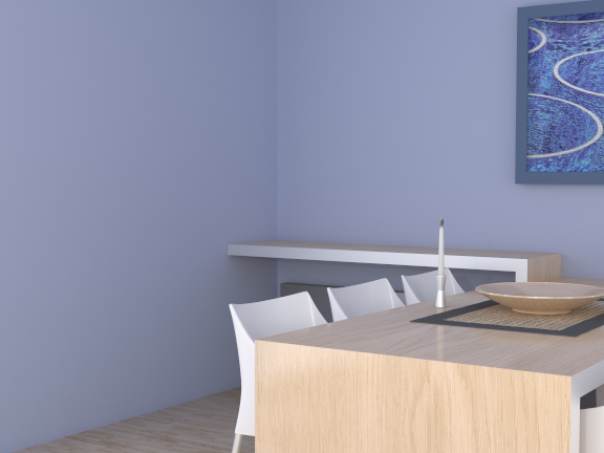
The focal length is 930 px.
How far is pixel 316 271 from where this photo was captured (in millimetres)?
5575

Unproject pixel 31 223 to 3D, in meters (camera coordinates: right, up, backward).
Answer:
(-1.20, 0.01, -4.28)

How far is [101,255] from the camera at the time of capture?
4.61 metres

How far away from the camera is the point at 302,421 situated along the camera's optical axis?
2757mm

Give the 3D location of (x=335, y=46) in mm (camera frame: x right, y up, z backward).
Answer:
(195, 1049, -5435)

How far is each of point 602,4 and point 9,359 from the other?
3.21 meters

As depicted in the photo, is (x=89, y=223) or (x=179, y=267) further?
(x=179, y=267)

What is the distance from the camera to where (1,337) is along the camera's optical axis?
13.7 feet

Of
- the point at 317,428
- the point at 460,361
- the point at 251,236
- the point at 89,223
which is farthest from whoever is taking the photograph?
the point at 251,236

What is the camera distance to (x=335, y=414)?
106 inches

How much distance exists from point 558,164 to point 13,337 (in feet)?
8.86

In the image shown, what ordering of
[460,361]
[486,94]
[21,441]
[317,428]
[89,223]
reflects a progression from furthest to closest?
[486,94]
[89,223]
[21,441]
[317,428]
[460,361]

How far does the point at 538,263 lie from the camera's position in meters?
4.41

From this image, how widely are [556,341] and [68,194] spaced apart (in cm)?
254

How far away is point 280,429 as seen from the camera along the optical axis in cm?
280

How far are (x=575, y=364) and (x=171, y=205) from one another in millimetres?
2973

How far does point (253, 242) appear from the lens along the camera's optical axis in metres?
5.49

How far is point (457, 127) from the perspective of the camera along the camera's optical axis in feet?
16.4

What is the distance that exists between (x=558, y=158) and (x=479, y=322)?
1731mm

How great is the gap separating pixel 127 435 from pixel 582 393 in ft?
8.81

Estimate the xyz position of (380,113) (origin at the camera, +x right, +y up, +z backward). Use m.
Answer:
(0.44, 0.64, -5.27)

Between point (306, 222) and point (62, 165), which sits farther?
point (306, 222)

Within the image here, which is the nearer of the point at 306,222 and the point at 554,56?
the point at 554,56
